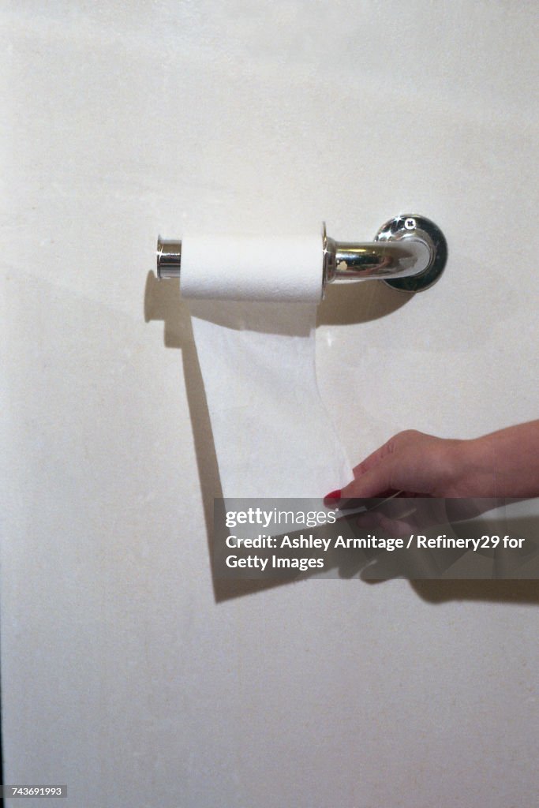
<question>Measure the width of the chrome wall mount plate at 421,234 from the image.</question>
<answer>~0.060 metres</answer>
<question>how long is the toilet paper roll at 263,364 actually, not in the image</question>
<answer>~0.186 metres</answer>
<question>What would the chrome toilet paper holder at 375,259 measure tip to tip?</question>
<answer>~0.208 metres</answer>
